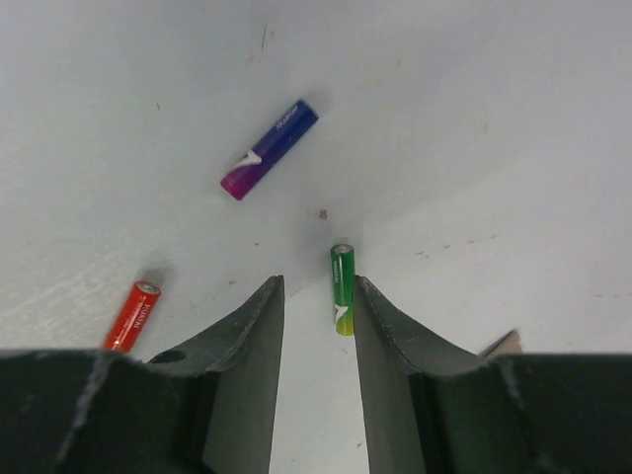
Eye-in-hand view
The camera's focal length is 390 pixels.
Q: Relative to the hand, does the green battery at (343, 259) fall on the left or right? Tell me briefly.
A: Pretty sure it's right.
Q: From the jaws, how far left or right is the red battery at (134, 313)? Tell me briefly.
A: Roughly 2.6 in to the left.
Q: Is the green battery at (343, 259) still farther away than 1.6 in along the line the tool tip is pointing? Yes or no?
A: No.
